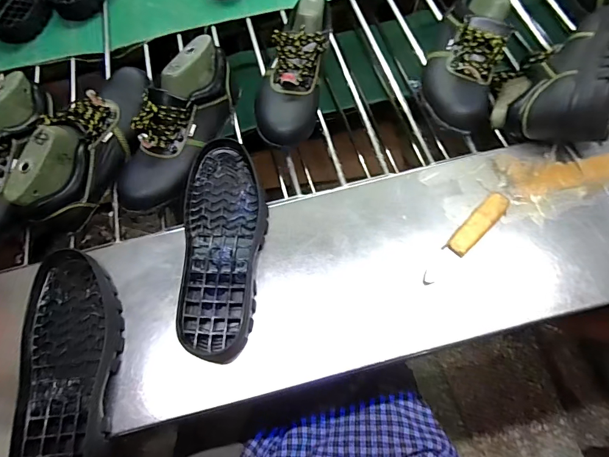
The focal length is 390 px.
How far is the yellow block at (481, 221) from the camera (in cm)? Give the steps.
Opposite edges: (505, 196), (451, 252)
Actual size ≈ 10.1 cm
Size in the image = √((505 - 451)² + (252 - 196)²) = 78 px
Depth = focal length · actual size / size in the image = 390 · 10.1 / 78 = 50.5 cm
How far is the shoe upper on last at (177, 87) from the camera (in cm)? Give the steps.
Opposite edges: (222, 50), (124, 209)
Actual size ≈ 28.1 cm
Size in the image = √((222 - 124)² + (209 - 50)²) = 187 px
Depth = focal length · actual size / size in the image = 390 · 28.1 / 187 = 58.6 cm
